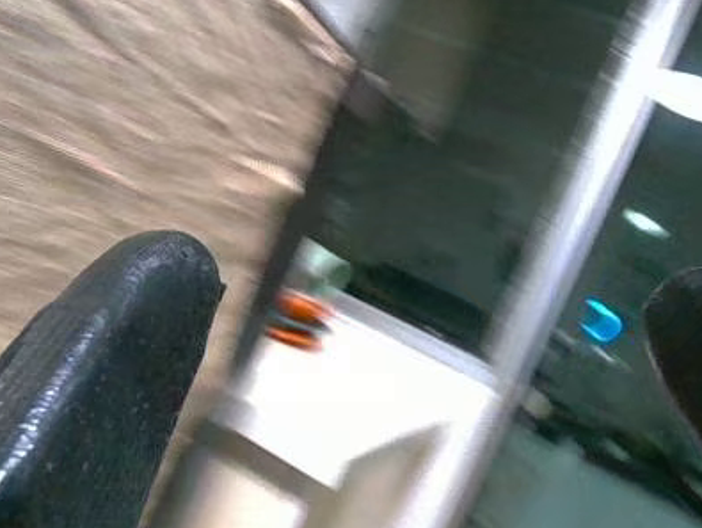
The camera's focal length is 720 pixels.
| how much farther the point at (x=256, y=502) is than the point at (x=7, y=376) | 66.1 centimetres |
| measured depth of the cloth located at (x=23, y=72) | 29.4 centimetres |
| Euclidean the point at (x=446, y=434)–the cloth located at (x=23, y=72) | 92.9 centimetres |
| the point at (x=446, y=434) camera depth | 111.2 centimetres |
